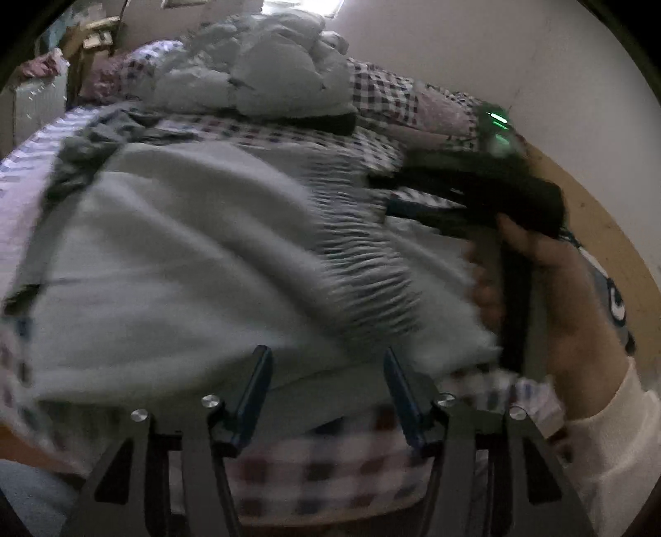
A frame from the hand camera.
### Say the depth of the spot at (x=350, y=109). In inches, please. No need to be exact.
21

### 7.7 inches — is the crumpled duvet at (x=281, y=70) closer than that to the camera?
No

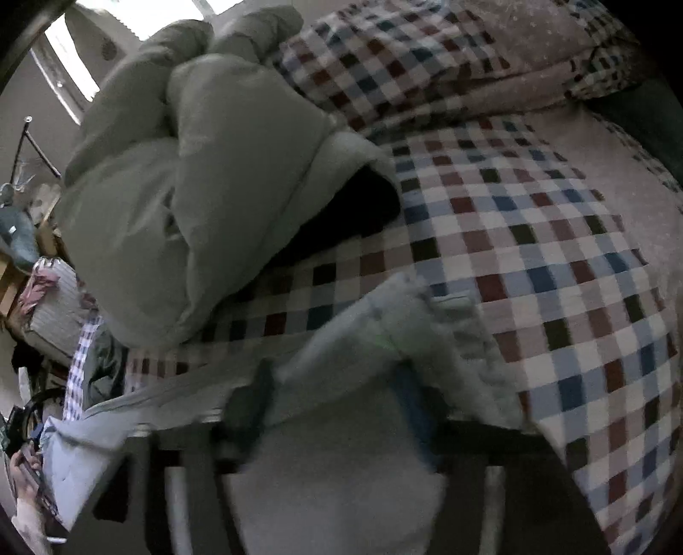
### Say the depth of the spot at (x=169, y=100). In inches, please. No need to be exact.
7

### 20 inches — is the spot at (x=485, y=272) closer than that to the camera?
Yes

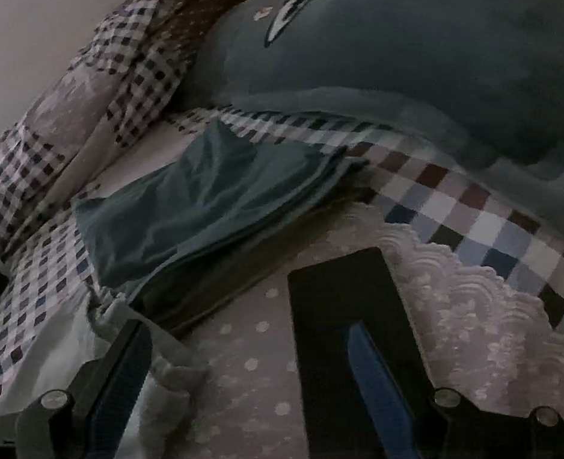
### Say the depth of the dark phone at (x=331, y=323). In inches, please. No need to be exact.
9

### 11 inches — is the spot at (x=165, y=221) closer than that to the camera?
No

